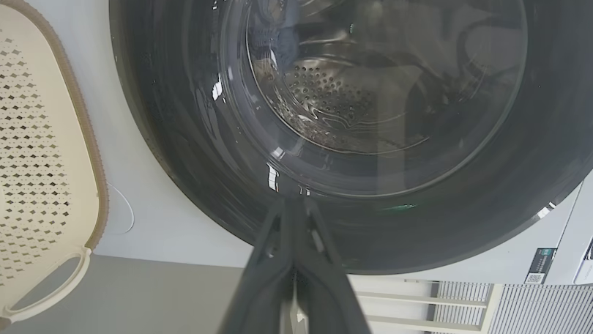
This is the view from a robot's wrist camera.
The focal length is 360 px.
Of the drum at (326, 97) and the point at (553, 15), which has the smaller depth?

point at (553, 15)

Estimate how far from the lens the point at (225, 182) is. Measure in meters. Number only.

0.396

Compared with the point at (312, 114), is the point at (148, 37) closer to the camera?

Yes.

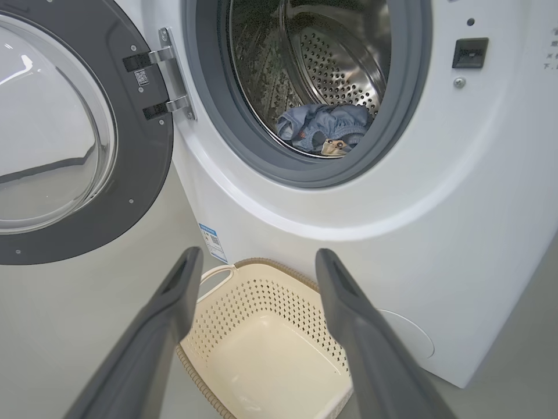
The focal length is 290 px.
Of the point at (65, 377) and the point at (523, 201), which has the smaller depth?

point at (523, 201)

Estimate how far from the lens the point at (103, 177) is. Measure in meters. Number only.

0.422

Compared with the point at (465, 20), is the point at (212, 319) closer to the camera?

No.

